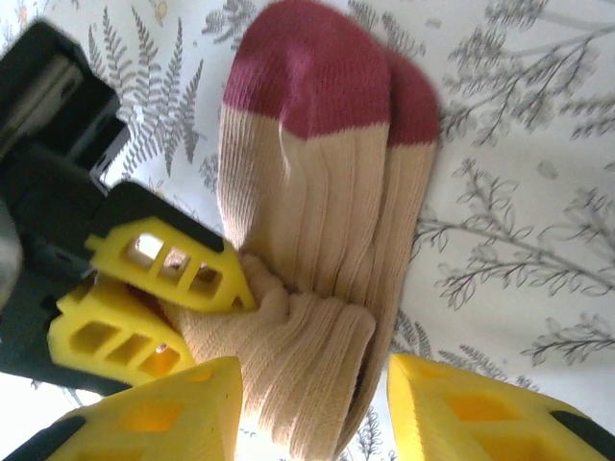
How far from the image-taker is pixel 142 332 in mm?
112

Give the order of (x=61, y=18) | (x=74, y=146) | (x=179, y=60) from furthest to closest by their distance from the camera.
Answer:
(x=61, y=18), (x=179, y=60), (x=74, y=146)

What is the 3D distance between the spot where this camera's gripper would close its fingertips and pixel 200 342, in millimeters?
45

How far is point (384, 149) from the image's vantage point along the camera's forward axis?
124 millimetres

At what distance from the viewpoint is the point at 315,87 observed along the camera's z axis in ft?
0.42

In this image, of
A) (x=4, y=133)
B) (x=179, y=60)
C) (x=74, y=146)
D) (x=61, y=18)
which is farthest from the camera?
(x=61, y=18)

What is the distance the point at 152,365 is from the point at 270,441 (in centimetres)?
4.4

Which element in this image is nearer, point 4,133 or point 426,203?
point 4,133

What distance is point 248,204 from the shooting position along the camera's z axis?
0.501ft

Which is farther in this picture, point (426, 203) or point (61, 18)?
point (61, 18)

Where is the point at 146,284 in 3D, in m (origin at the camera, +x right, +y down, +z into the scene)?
(-0.048, 0.016, 0.111)

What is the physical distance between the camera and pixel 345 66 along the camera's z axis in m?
0.12

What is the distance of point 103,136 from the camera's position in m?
0.13

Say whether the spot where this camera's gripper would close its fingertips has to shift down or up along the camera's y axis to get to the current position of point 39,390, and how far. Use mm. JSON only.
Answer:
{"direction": "down", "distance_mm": 107}

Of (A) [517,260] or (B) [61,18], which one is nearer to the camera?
(A) [517,260]

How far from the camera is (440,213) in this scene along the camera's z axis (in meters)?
0.12

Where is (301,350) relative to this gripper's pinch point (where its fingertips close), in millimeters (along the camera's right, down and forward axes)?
(-4, 1, 22)

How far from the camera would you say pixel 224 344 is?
0.12 meters

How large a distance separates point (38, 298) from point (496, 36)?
14.6 centimetres

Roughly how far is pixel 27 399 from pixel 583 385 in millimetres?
437

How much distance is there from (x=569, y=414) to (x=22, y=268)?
0.12 metres

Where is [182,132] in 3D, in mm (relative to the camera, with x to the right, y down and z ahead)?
(-66, -50, 192)

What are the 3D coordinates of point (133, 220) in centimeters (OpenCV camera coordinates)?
(-4.9, -0.3, 10.3)

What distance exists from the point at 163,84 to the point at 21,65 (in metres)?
0.11

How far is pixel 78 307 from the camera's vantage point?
0.320 ft

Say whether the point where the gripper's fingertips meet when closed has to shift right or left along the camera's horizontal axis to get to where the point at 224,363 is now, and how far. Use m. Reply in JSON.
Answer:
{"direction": "left", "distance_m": 0.021}
